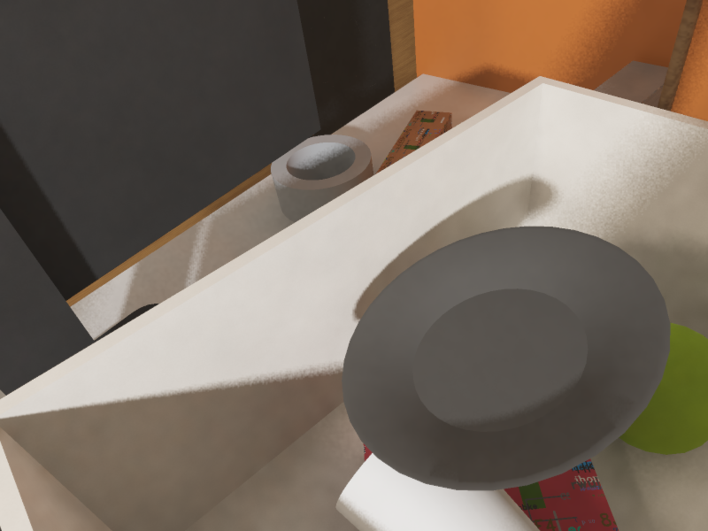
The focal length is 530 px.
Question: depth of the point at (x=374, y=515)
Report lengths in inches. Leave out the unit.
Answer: 9.7

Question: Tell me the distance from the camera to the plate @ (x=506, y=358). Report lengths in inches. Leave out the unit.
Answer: 10.3

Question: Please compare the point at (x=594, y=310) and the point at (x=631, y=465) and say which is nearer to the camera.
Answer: point at (x=594, y=310)

